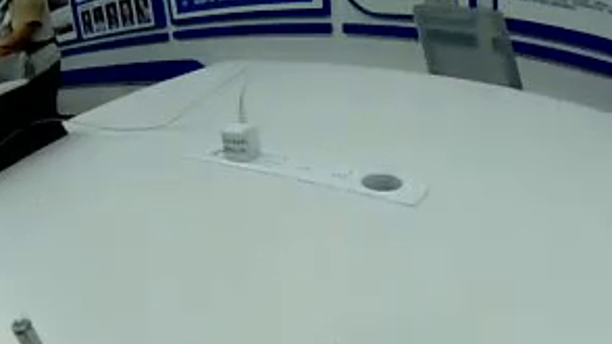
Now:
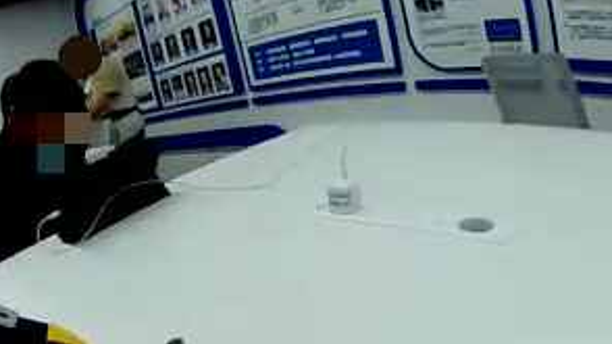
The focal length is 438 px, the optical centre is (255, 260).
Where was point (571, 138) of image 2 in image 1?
[501, 99]
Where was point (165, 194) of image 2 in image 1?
[61, 135]
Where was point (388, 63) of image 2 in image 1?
[316, 4]
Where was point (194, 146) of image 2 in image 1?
[110, 80]
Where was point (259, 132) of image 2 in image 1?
[176, 67]
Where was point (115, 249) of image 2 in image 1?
[4, 197]
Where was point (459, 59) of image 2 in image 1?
[390, 5]
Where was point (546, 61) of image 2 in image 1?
[482, 17]
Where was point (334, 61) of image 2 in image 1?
out of view
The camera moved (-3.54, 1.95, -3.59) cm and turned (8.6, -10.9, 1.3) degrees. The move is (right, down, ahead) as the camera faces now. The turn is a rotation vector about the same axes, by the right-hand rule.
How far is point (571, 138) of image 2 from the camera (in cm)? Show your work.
Same point in image 1: (501, 99)
Lens distortion: too large to triangulate
Estimated depth: about 67.8 cm
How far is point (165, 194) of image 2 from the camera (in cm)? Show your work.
Same point in image 1: (61, 135)
Lens distortion: too large to triangulate
Estimated depth: about 84.7 cm
